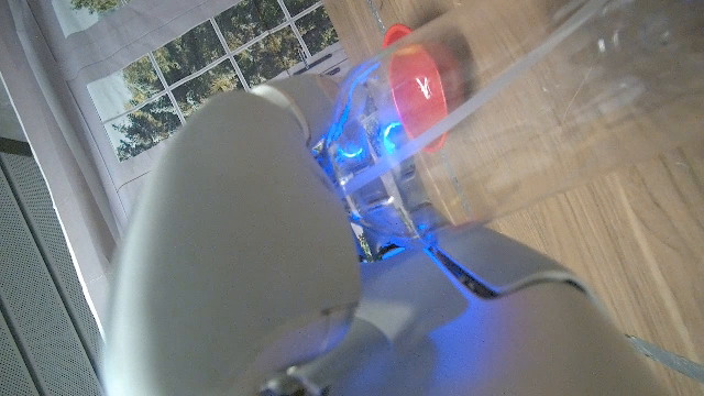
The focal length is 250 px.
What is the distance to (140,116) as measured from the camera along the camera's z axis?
691 mm

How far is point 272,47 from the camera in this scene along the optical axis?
0.708m

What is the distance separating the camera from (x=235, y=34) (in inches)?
27.88

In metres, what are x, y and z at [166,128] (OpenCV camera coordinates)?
(-0.504, -0.195, 0.690)

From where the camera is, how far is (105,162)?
675mm

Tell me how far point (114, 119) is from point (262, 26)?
0.477m

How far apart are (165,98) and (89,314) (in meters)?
1.076

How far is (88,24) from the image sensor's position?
0.707 meters

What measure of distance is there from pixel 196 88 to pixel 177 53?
110 mm

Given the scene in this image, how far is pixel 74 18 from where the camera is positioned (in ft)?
2.324

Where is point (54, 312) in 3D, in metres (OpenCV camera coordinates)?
(-1.260, 0.433, 1.065)

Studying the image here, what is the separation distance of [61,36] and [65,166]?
0.356 meters

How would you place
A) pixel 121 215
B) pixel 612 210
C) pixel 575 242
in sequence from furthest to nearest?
pixel 121 215 → pixel 575 242 → pixel 612 210

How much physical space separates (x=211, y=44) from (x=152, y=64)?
175 millimetres

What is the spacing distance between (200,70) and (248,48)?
5.75 inches

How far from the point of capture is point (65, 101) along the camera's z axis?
68.5 centimetres

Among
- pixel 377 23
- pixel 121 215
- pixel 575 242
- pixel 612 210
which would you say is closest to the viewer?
pixel 612 210

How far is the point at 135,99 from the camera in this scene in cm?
69.4

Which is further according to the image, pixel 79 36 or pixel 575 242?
pixel 79 36

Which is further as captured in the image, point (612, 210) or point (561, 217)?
point (561, 217)

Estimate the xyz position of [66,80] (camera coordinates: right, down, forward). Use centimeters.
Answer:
(-78.6, -31.7, 69.3)

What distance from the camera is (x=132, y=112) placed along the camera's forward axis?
2.267ft

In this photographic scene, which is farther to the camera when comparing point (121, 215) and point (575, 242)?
point (121, 215)
